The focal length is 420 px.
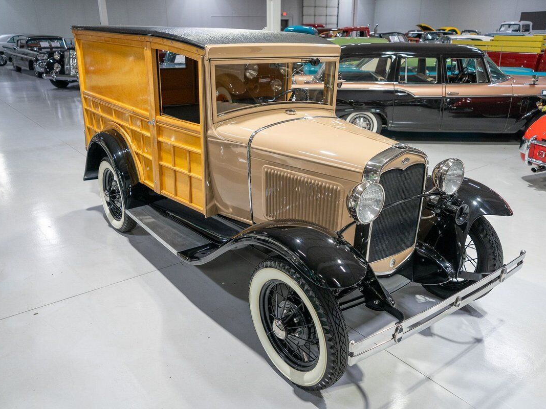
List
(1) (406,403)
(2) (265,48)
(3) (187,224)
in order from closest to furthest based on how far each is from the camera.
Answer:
(1) (406,403), (2) (265,48), (3) (187,224)

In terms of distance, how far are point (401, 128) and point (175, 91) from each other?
4731 millimetres

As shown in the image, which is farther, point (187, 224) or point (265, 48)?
point (187, 224)

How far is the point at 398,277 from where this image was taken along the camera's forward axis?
2.74m

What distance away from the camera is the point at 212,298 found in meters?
3.14

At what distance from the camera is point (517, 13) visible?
2190cm

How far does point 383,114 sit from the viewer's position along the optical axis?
23.8 feet

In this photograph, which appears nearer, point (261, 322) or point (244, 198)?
point (261, 322)

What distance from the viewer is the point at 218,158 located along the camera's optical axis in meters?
2.98

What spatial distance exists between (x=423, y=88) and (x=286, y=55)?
4770mm

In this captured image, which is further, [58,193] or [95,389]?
[58,193]

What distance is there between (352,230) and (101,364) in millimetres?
1685

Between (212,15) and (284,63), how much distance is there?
22.3 metres

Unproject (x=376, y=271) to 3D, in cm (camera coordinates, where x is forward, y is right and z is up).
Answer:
(267, 66, -43)

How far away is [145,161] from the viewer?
3.66 meters

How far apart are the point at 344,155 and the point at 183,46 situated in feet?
4.44

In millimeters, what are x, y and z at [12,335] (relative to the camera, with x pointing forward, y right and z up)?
(2744, -1684, -846)

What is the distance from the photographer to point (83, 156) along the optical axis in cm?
661

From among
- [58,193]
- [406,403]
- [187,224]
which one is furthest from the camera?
[58,193]

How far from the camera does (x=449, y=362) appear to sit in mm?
2543

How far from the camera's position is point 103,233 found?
416 cm

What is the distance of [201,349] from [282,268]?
874mm

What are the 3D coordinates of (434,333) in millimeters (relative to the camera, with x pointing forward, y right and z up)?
(2789, 1069, -857)
